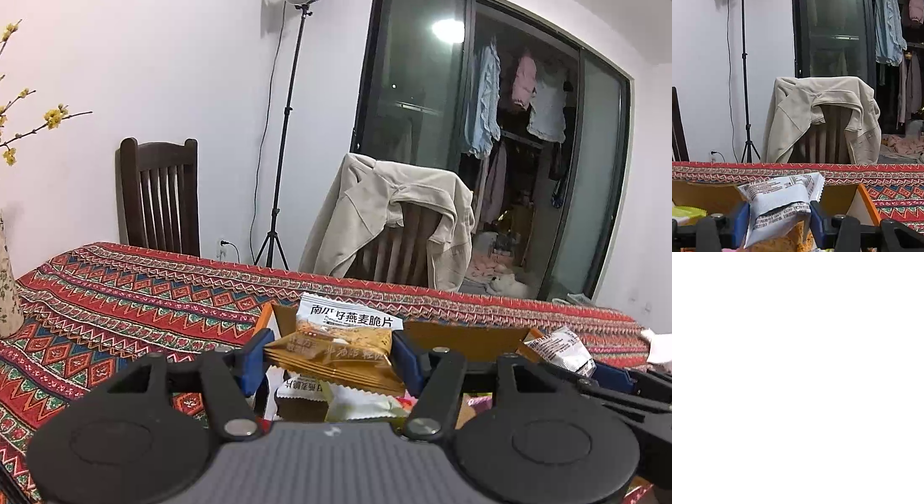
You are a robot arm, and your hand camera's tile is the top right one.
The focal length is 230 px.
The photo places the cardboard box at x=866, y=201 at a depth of 0.9 feet.
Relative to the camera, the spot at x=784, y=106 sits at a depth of 3.6 feet.
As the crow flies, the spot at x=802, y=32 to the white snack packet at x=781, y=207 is 6.2 feet.
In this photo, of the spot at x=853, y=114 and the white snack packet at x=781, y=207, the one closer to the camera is the white snack packet at x=781, y=207.
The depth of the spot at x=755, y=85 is 5.7 feet.
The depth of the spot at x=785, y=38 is 5.8 feet.
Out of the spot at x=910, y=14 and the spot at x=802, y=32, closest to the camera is the spot at x=802, y=32.
